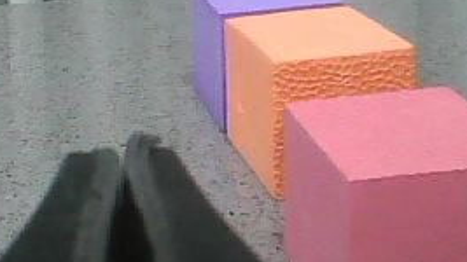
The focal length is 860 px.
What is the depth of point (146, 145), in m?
0.116
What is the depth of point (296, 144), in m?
0.284
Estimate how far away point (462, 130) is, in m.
0.265
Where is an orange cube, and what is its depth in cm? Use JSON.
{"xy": [319, 53], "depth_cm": 33.9}
